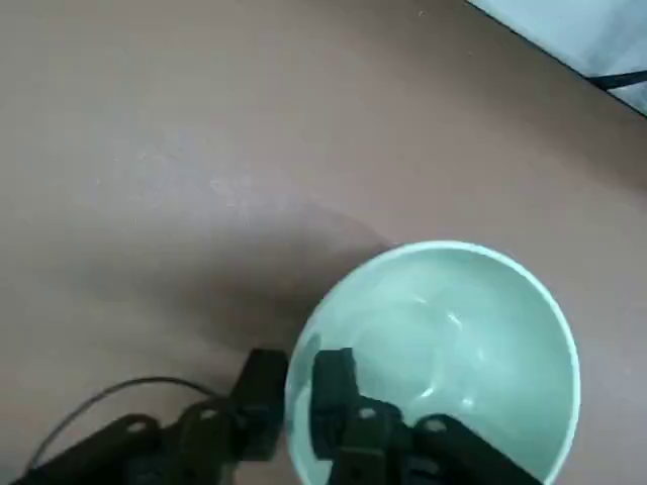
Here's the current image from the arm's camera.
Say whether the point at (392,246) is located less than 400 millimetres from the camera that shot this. yep
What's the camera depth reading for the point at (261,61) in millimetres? 188 millimetres
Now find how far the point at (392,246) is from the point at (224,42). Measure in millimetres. 128 millimetres
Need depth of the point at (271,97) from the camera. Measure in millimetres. 188 millimetres
